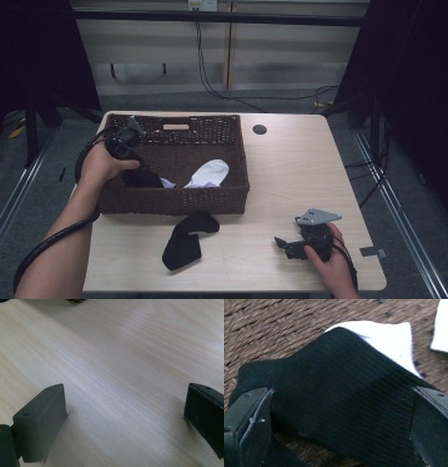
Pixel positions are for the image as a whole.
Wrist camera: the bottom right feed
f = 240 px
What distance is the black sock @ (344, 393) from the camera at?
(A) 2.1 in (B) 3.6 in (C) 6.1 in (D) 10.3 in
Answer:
(C)
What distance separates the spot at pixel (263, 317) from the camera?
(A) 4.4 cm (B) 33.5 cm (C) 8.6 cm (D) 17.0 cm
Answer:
(D)
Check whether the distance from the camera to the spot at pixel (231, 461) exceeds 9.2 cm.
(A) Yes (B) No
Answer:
(B)
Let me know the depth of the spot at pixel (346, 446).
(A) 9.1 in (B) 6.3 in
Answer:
(B)
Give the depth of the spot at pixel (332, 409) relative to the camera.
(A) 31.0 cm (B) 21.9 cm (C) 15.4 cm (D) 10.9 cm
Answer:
(C)
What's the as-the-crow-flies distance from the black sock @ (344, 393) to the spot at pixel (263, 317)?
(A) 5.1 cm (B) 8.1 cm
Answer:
(B)
